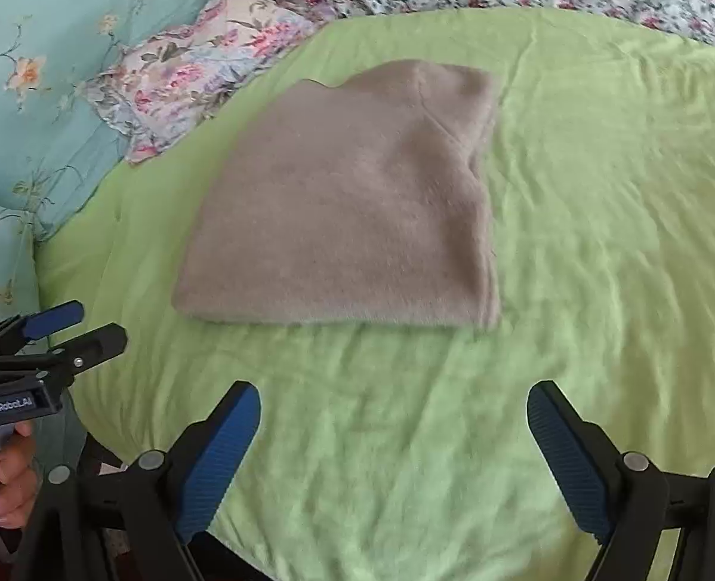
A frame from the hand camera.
Q: From this vantage point, how far off is the point at x=505, y=123 (centimetres)? Format: JSON
A: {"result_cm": 30.0}
Q: Is the point at x=474, y=268 more in the foreground than the point at x=492, y=206? Format: JSON
A: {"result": true}
Q: Checking: how far is the point at x=511, y=580 from my camera right now (centimetres)? Format: JSON
A: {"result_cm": 12.9}
Q: How far away from the viewer does the point at x=511, y=255 sit (centimetres)? Format: JSON
A: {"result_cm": 22.7}
Q: What's the camera's distance to the point at x=117, y=130 (centimetres)? Format: JSON
A: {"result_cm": 53.8}
Q: From where this photo was taken, how far away is the point at x=205, y=246 (centimetres)? Format: JSON
A: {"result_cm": 26.3}
Q: What is the direct line distance between the point at x=511, y=580 and the point at x=205, y=246 (centimetres)? Format: JSON
A: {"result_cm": 29.2}
